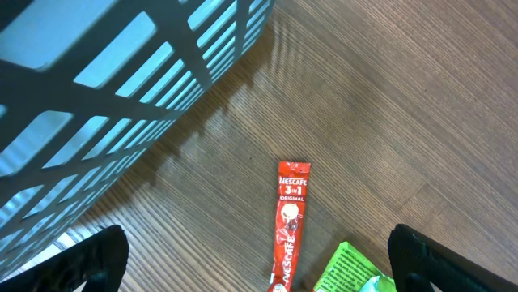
Prompt: After going 77 mm forward, am I still short of the packet at pixel (x=294, y=170)? (yes/no)
Response: Yes.

